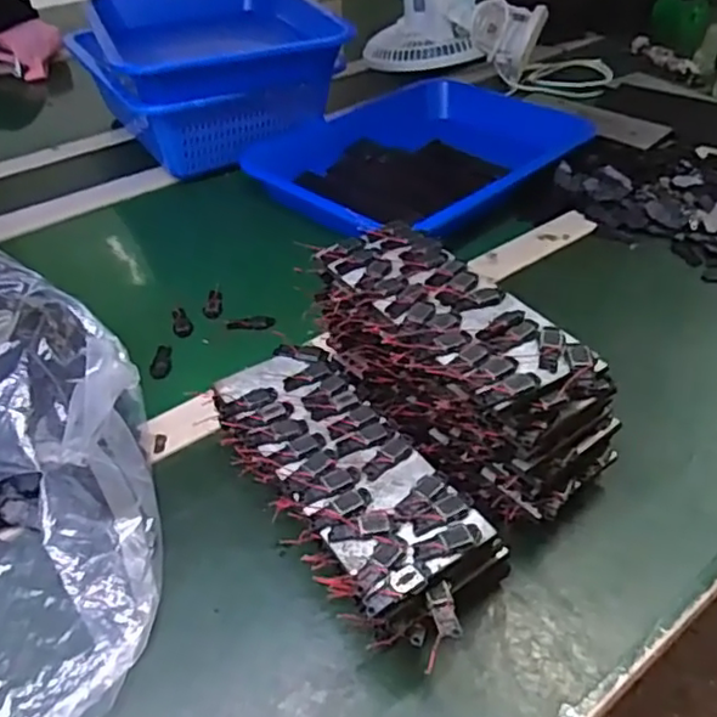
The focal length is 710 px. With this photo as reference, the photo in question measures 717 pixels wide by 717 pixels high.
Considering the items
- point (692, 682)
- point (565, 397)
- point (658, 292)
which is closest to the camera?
point (565, 397)

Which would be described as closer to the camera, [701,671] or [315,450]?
[315,450]

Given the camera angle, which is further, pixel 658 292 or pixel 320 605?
pixel 658 292

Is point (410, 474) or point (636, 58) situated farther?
point (636, 58)

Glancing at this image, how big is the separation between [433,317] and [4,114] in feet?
3.519

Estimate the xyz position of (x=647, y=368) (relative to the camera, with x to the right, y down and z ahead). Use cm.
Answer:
(23.5, 0.8, 58.6)

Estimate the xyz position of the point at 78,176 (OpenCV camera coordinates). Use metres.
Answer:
(-0.369, -0.239, 0.923)

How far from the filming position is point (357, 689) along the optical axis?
37.6cm

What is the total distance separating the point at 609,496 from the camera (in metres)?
0.475

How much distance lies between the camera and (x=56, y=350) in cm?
49.6

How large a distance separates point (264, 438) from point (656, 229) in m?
0.490

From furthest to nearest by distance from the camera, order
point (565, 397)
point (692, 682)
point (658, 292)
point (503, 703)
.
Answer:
1. point (692, 682)
2. point (658, 292)
3. point (565, 397)
4. point (503, 703)

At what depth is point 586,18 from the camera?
3.780ft

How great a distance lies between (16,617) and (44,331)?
0.195 m

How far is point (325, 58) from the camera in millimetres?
827

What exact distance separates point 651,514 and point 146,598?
0.317m

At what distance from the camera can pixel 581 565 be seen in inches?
17.01

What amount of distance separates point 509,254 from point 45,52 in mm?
884

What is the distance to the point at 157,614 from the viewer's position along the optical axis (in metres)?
0.404

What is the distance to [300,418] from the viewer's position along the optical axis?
1.508ft

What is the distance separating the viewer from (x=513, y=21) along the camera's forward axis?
3.202 feet

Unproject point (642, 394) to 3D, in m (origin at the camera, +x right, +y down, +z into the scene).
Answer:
(0.220, 0.028, 0.557)

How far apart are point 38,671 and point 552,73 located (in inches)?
41.15
